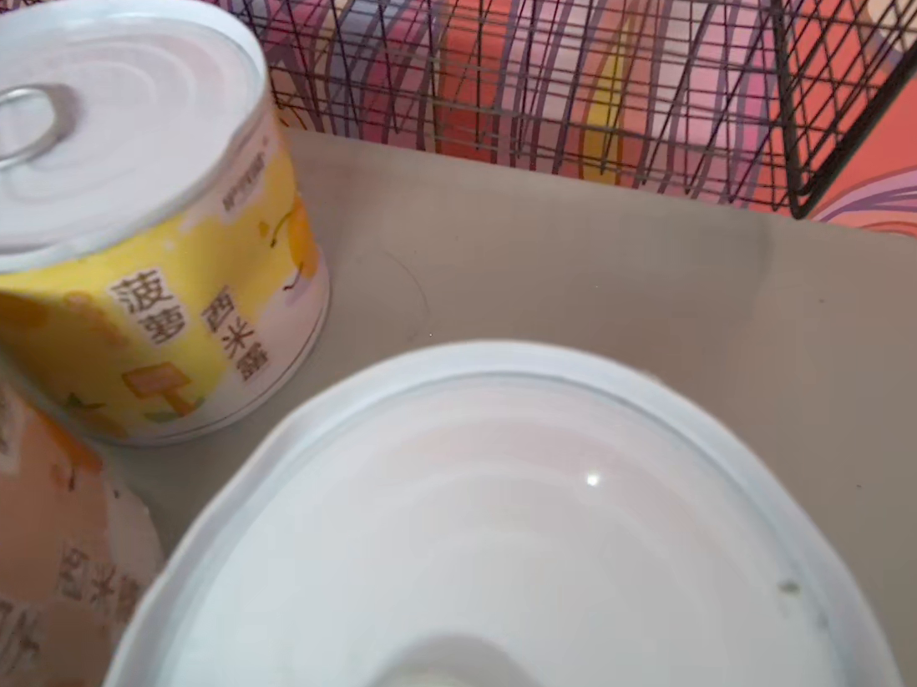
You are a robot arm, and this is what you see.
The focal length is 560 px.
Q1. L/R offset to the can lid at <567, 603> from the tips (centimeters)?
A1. 1.0 cm to the right

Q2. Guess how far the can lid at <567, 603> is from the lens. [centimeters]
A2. 5.4 cm

